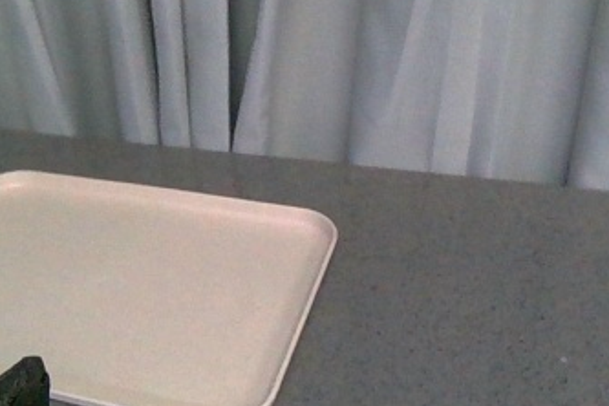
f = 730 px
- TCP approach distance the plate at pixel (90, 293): 33.7 cm
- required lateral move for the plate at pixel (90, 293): left
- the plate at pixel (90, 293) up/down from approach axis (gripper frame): down: 22.9 cm
